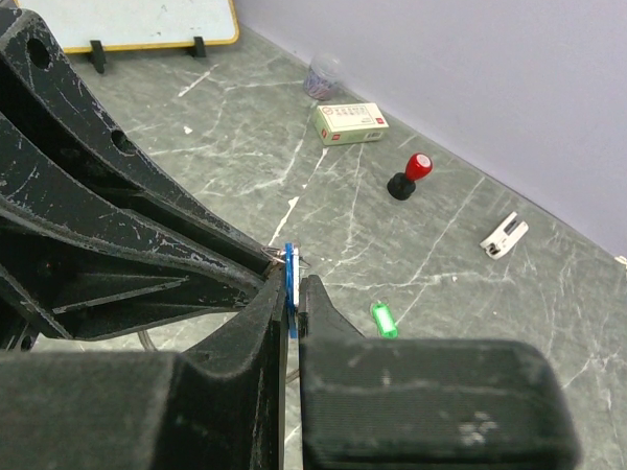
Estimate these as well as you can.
> Checking: how far is the surface at <534, 112> from my camera right now? In inches, please. Just the number.
26
> Camera-to-surface at <295, 182> range? In inches, please. Just the number.
23
> How far do you reckon the surface at <375, 316> is from the surface at <426, 142>? In inches, please. Just the number.
15
